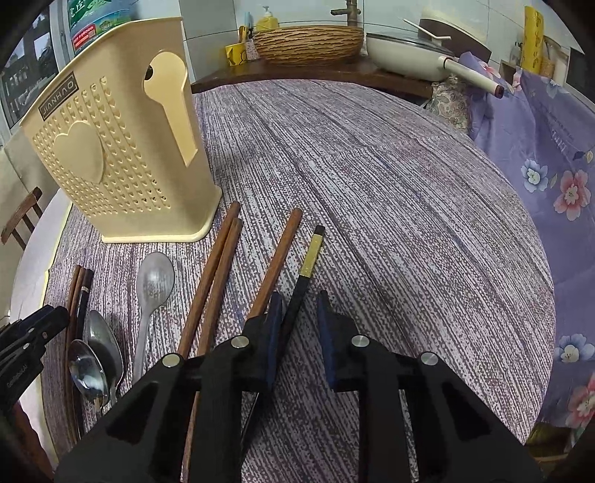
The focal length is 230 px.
Between point (x=369, y=120) and point (x=328, y=154), the one lying at greater depth is point (x=369, y=120).
Between point (x=371, y=305) and point (x=150, y=248), the one lying at greater depth is point (x=150, y=248).
Checking point (x=458, y=372) against point (x=169, y=341), the farther from the camera turns out to be point (x=169, y=341).
The scene depth at point (x=334, y=93) is 34.8 centimeters.
